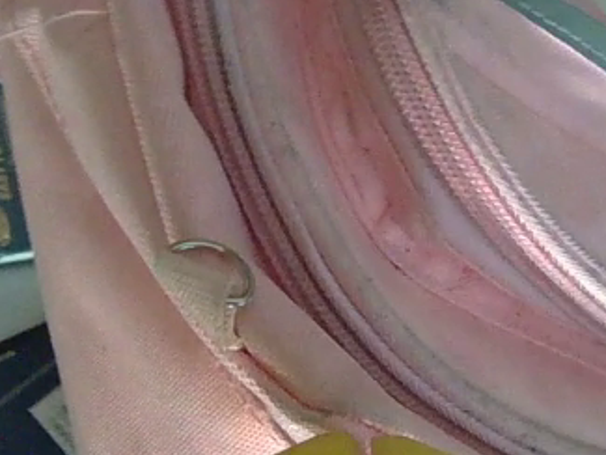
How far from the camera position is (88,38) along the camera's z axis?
0.120 metres

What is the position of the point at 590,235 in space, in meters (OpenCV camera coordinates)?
(0.054, 0.002, 0.136)

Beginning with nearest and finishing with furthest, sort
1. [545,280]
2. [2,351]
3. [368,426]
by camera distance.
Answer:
1. [368,426]
2. [545,280]
3. [2,351]

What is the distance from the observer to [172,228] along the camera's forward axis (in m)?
0.108

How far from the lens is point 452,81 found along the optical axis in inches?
4.79

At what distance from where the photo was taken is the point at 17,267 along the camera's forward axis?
221mm

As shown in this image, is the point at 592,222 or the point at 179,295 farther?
the point at 592,222

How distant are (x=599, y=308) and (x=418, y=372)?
0.146 feet

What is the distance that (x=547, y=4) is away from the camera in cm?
14.2

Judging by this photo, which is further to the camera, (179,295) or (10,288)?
(10,288)

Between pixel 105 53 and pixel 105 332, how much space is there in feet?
0.158

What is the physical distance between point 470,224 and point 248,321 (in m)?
0.043

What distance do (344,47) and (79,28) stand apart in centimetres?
4.3

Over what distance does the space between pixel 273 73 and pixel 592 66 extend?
0.070 m

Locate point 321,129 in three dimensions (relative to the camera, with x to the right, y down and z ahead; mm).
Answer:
(3, -16, 123)

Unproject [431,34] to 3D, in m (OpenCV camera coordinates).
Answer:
(0.021, -0.032, 0.120)

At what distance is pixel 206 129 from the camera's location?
0.117 meters

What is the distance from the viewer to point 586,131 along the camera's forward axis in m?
0.148

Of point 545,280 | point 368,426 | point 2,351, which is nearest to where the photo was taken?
point 368,426

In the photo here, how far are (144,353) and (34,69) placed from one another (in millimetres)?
52

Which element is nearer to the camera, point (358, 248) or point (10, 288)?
point (358, 248)

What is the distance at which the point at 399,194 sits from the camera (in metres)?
0.124

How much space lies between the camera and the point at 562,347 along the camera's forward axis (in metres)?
0.143
